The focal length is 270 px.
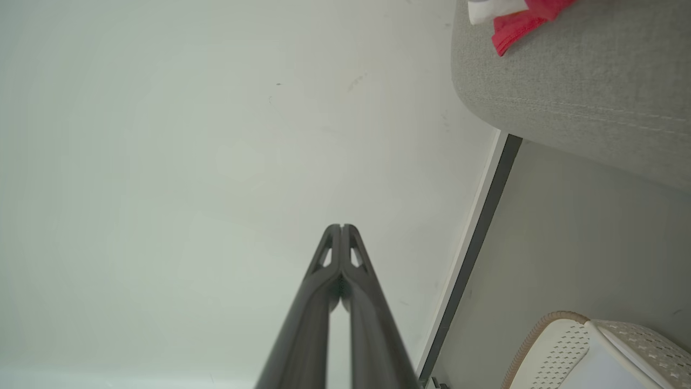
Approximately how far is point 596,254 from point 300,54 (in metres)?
0.678

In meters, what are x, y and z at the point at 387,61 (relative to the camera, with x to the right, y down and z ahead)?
(0.095, -0.322, 0.542)

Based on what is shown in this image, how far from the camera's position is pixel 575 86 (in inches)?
6.66

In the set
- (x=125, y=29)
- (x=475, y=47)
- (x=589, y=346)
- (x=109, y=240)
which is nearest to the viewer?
(x=475, y=47)

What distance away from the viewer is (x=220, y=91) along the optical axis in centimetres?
55.3

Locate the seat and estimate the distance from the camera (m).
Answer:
[582,108], 0.172 m

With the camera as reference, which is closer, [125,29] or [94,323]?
[125,29]

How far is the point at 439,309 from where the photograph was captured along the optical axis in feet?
2.804

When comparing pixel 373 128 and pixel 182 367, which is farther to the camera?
pixel 182 367

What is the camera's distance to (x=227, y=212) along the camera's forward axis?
2.218 feet

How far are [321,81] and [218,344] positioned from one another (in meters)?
0.878

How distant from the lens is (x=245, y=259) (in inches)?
29.22

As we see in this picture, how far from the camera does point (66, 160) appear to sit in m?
0.592

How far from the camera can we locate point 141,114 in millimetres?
564

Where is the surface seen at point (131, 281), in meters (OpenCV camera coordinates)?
(-0.613, 0.192, 0.752)

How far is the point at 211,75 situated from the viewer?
53.9 centimetres

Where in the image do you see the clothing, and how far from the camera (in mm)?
(513, 24), 198 mm

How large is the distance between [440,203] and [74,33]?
0.882 meters

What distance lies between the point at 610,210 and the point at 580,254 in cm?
9.7
